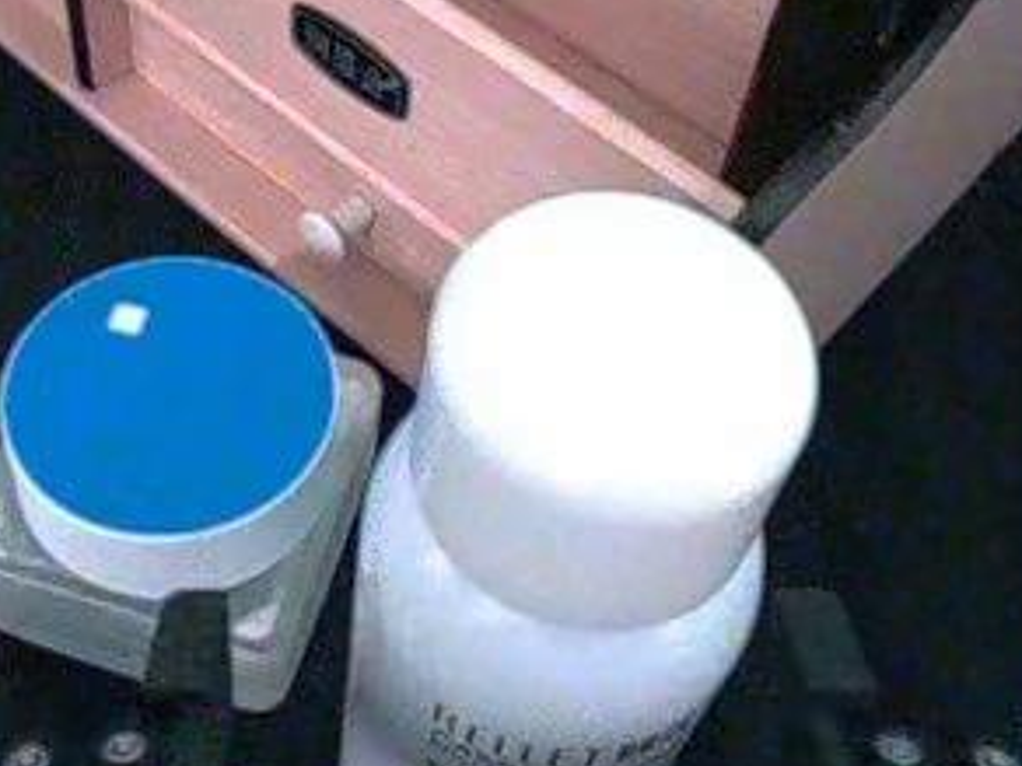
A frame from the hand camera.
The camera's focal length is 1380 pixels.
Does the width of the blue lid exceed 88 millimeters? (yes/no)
No.

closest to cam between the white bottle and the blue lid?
The white bottle.

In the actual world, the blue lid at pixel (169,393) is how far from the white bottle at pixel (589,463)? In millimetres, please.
118 millimeters.

